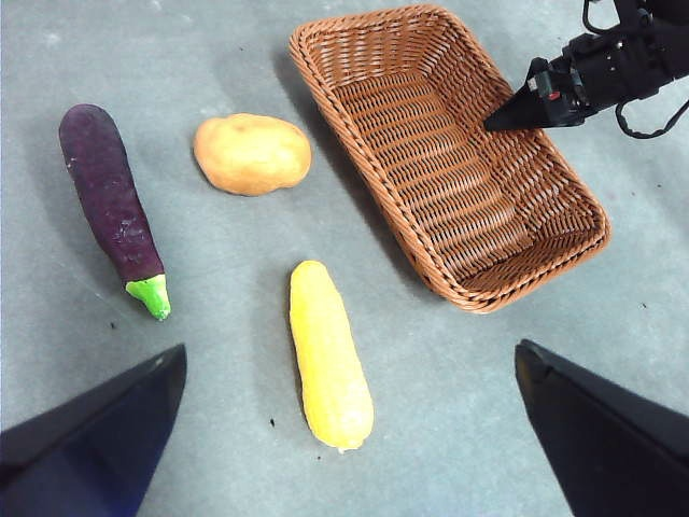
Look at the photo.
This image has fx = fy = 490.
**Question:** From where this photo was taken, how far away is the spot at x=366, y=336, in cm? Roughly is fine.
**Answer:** 39 cm

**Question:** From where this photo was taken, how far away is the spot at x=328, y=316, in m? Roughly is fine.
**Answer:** 0.34 m

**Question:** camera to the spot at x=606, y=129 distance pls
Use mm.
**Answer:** 622 mm

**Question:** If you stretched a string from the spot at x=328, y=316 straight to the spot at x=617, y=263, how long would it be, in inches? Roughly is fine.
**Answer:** 14 in

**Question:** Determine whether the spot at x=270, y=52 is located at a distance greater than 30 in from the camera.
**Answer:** nope

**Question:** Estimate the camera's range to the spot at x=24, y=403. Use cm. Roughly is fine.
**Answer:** 30 cm

